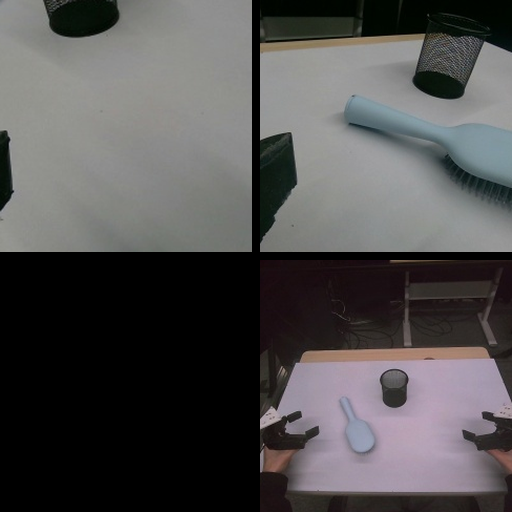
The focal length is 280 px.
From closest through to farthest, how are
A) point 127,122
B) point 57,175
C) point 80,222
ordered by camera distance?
point 80,222
point 57,175
point 127,122

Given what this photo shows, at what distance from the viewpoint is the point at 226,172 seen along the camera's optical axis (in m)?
0.175

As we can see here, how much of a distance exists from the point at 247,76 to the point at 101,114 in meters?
0.125

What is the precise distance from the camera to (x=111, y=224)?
0.160 meters

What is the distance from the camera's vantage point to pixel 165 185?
173mm

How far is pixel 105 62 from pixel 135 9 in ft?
0.344

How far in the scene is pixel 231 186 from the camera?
0.552ft

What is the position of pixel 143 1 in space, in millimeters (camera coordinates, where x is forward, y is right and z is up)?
(335, 22, 153)

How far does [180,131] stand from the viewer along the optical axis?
0.654 ft

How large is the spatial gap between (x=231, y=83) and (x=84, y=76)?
0.127 metres

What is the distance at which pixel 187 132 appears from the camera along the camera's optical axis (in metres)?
0.198

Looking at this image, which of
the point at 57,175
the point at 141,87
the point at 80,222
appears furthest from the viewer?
the point at 141,87

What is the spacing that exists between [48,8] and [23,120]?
139 mm

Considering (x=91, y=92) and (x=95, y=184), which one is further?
(x=91, y=92)

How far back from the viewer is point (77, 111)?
0.222 meters

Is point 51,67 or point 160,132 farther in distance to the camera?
point 51,67

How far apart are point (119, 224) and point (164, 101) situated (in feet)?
0.338

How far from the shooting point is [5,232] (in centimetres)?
16.2

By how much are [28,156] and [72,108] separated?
2.10 inches

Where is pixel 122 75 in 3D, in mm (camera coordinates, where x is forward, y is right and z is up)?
(247, -4, 46)

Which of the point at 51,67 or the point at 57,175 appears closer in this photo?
the point at 57,175

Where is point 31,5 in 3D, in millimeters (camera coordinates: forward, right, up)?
(358, -127, 161)

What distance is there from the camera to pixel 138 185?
0.175 meters
